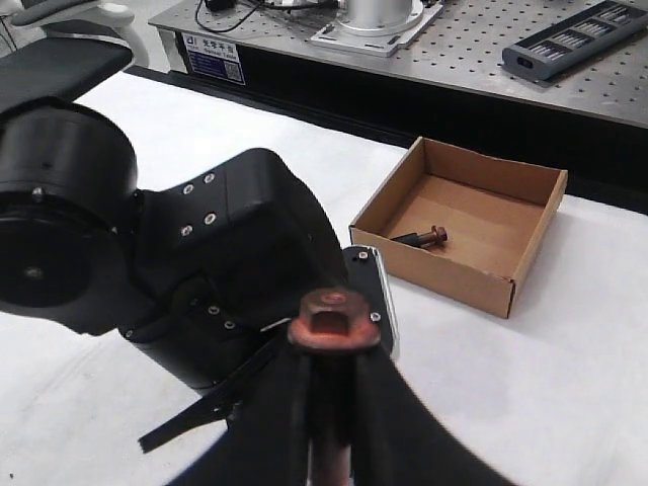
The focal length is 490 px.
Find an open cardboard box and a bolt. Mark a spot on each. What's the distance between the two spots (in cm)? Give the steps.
Open cardboard box: at (446, 273), depth ~ 42.5 cm
Bolt: at (332, 322), depth ~ 10.4 cm
Offset in the image plane ~ 10.2 cm
Depth offset = 42.5 - 10.4 = 32.1 cm
Distance = sqrt(offset in the image plane**2 + depth offset**2) = sqrt(10.2**2 + 32.1**2) = 33.7 cm
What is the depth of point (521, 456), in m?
0.350
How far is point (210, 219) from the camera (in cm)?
19.4
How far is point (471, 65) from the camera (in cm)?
62.0
